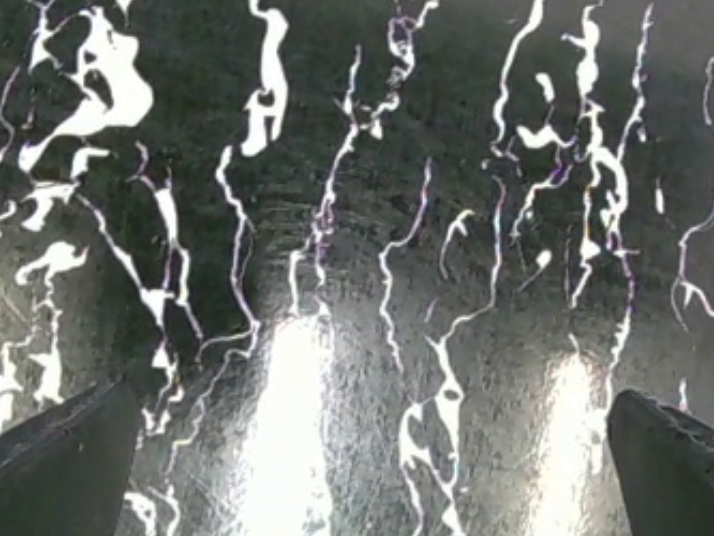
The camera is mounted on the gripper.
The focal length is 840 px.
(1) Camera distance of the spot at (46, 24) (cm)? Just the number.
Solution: 28.0
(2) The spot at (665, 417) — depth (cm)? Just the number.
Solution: 12.4
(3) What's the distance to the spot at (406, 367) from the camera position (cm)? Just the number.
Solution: 31.5
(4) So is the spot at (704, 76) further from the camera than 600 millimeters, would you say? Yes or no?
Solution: no
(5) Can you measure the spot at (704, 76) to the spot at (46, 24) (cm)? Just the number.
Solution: 26.0
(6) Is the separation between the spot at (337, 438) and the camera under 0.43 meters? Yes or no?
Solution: yes
